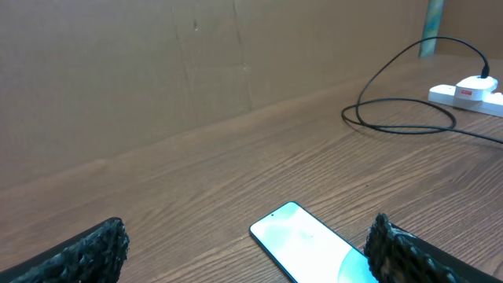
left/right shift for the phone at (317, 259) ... 2.7 inches right
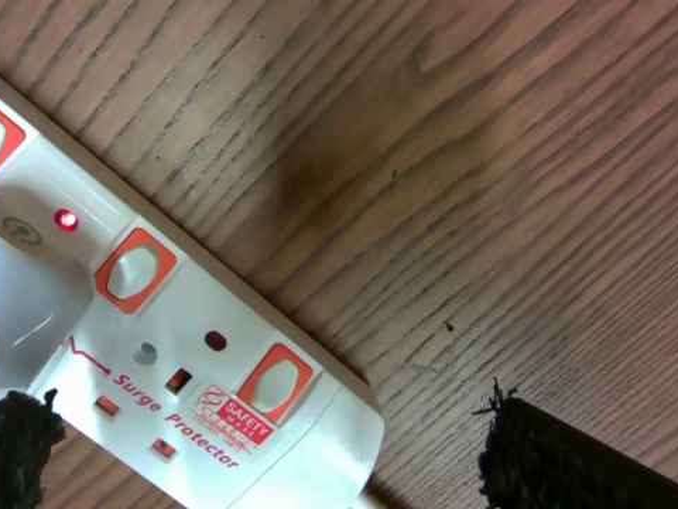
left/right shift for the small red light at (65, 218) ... 2.3 inches left
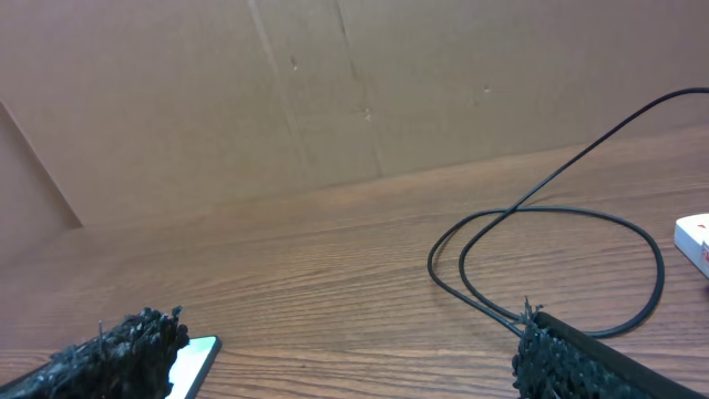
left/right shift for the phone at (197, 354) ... 6.2 inches left
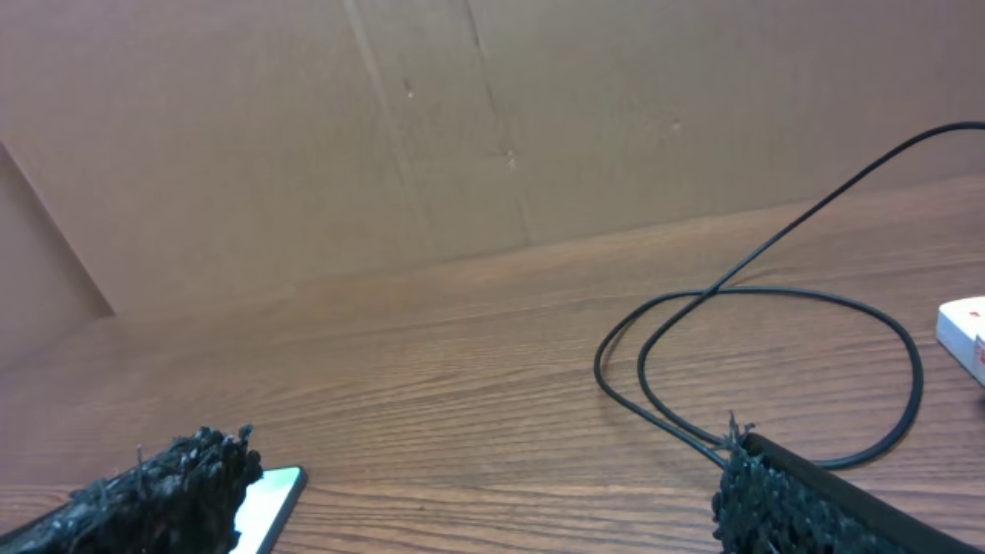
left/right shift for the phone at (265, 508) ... 6.3 inches left
